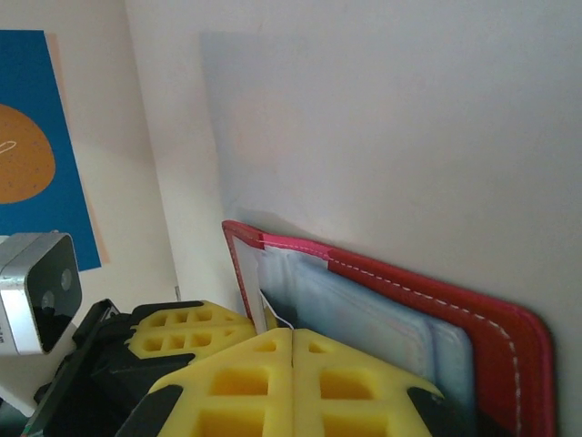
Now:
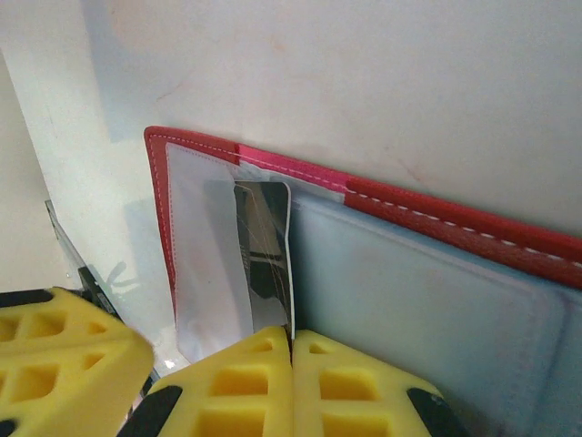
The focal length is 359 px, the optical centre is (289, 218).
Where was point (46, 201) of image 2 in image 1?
[175, 287]
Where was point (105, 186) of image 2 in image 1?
[207, 271]
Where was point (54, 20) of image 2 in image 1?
[183, 158]
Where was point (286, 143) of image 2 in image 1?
[284, 232]
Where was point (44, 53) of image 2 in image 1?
[178, 178]
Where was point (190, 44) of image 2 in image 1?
[241, 172]
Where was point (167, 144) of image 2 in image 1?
[233, 232]
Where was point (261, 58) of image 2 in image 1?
[269, 181]
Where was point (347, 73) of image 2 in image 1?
[300, 188]
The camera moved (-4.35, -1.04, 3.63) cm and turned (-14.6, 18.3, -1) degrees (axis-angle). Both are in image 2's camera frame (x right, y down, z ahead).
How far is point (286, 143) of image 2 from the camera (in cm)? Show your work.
Same point in image 1: (284, 232)
Lens distortion: small
With the camera's turn undone = (284, 232) rotated by (14.6, -18.3, 1) degrees = (163, 135)
Disparity in x = 163 - 286 = -123 px
Pixels from centre = 163 - 289 = -126 px
Depth = (focal length · move right - pixels from centre · move ahead) / disparity = (359 · (-4.35) - (-126) · 3.63) / (-123) = (-1561.65 - (-457.38)) / (-123) = -1104.27 / (-123) = 9.0 cm
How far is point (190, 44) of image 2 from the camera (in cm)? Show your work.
Same point in image 1: (241, 172)
Lens distortion: small
With the camera's turn undone = (241, 172) rotated by (14.6, -18.3, 1) degrees = (107, 60)
Disparity in x = 107 - 190 = -83 px
Pixels from centre = 107 - 289 = -182 px
Depth = (focal length · move right - pixels from centre · move ahead) / disparity = (359 · (-4.35) - (-182) · 3.63) / (-83) = (-1561.65 - (-660.66)) / (-83) = -900.99 / (-83) = 10.9 cm
